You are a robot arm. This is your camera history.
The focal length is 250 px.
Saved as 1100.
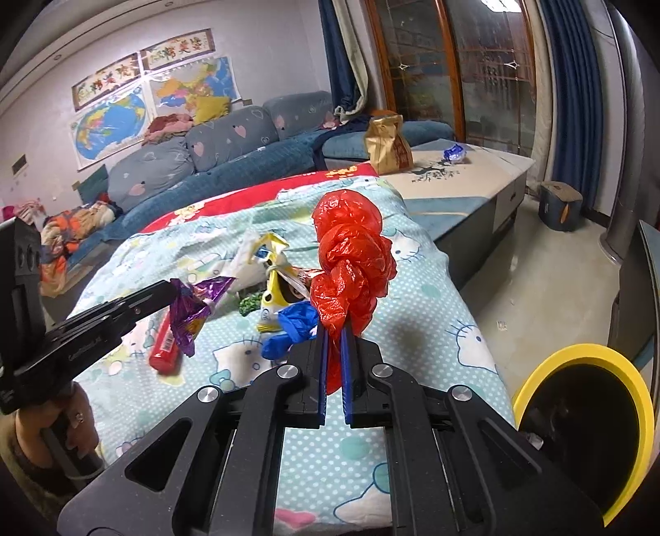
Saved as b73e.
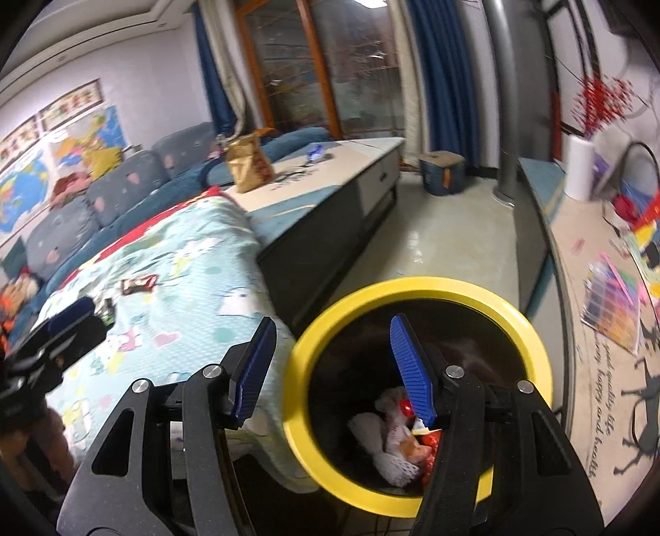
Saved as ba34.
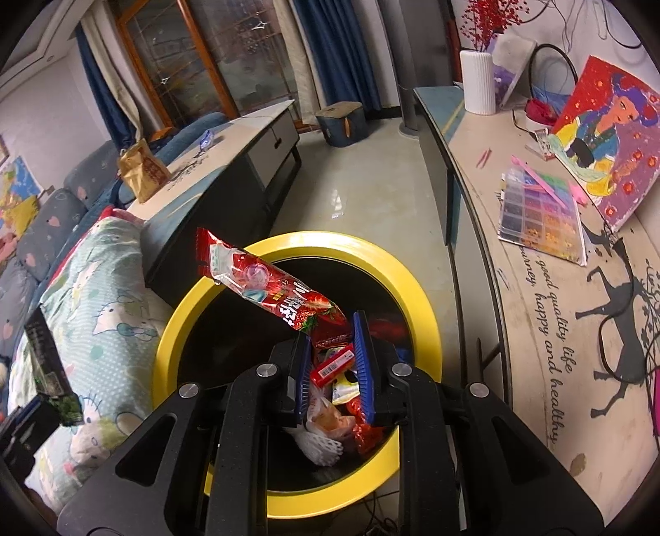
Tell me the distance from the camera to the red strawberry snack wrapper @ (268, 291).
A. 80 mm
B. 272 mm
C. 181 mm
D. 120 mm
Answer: D
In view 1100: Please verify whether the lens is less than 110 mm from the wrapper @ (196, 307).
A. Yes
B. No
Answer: B
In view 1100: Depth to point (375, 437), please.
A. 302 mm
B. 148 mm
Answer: B
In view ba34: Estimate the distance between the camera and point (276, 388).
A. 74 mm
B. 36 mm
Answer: A
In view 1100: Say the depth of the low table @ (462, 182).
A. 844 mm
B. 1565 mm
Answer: A
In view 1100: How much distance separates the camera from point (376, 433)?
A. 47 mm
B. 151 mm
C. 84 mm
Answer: B
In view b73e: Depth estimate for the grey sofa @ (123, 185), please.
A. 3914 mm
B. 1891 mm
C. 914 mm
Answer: B
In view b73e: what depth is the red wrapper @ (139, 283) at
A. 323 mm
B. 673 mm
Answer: A
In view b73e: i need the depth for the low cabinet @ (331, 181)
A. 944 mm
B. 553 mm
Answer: A
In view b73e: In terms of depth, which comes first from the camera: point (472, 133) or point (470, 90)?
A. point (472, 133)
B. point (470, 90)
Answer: B
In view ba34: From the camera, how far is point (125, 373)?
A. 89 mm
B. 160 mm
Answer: B
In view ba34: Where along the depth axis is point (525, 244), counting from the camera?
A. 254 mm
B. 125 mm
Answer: A
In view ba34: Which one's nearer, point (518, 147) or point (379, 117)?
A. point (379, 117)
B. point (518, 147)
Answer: B
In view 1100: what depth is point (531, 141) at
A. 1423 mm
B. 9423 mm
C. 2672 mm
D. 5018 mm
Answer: A
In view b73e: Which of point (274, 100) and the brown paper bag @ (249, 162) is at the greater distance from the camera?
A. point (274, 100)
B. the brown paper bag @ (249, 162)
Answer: A
